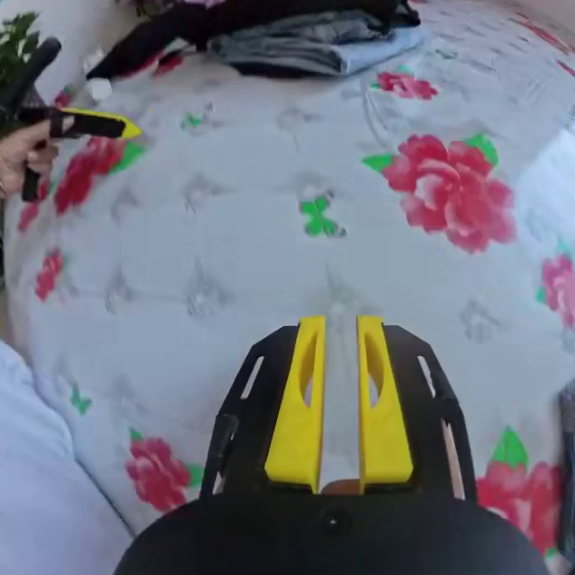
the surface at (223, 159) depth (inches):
10.5
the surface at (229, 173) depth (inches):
10.2
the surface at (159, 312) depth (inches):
9.0
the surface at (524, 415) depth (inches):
5.4
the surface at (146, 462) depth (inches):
7.5
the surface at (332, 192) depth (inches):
9.0
